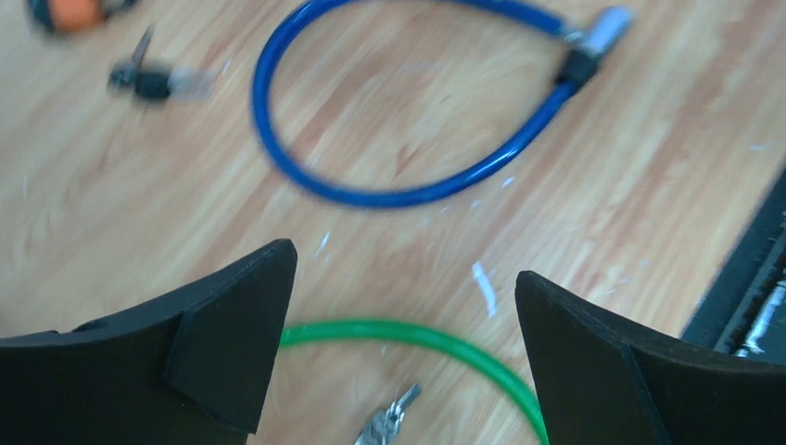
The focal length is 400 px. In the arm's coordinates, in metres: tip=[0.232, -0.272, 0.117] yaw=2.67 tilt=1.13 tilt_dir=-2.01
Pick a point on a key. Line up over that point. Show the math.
Key: at (126, 69)
Where the gripper would land: (410, 299)
Offset right in the image ≈ -0.206 m
Offset up in the image ≈ 0.158 m
Image right, in the arm's axes = (cos(yaw), sin(yaw)) = (cos(2.67), sin(2.67)) = (-0.891, 0.454)
Image up, in the arm's axes = (-sin(yaw), cos(yaw)) = (-0.454, -0.891)
Move = offset right · image right + offset up · image up = -0.206 · (-0.891, 0.454) + 0.158 · (-0.454, -0.891) = (0.112, -0.234) m
Goal = tip + move = (0.232, -0.272) + (0.112, -0.234) = (0.344, -0.506) m
Distance to move = √(0.112² + (-0.234)²) = 0.259 m
Already lined up (within 0.02 m)? 0.259 ≥ 0.02, so no
